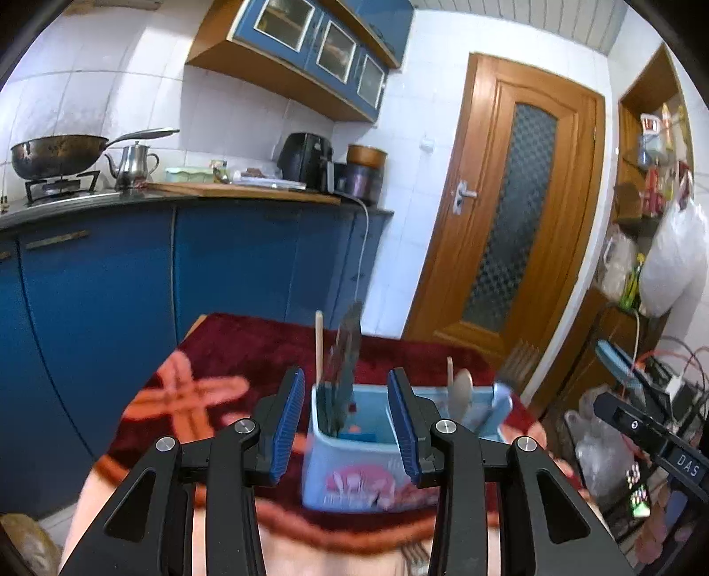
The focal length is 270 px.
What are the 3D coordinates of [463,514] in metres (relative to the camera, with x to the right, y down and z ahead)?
(0.026, 0.047, 0.044)

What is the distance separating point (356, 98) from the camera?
1.134 metres

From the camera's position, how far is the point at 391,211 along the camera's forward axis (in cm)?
150.0

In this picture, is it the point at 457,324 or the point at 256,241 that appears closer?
the point at 256,241

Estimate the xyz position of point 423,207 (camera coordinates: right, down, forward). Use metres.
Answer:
(0.422, -0.537, 1.432)

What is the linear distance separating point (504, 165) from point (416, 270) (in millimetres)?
786

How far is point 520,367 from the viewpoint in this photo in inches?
8.69

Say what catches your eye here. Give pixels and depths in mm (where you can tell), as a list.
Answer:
- knife (346, 359): 184 mm
- red patterned cloth (248, 355): 374 mm
- wok (58, 155)
- spoon (461, 390): 200 mm
- light blue divided utensil holder (355, 465): 166 mm
- wooden door (510, 222): 1182 mm

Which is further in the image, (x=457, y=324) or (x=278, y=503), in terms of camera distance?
(x=457, y=324)

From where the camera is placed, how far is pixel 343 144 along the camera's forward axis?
154.4 cm

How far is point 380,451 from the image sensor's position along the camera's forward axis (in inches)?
6.25

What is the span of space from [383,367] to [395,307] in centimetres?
127.5

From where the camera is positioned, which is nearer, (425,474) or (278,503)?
(425,474)

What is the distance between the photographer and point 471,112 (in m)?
1.066

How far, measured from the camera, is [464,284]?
136.5cm

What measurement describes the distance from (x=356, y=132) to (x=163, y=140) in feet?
3.812

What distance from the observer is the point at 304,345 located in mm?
434

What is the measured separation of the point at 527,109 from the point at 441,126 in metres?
0.527
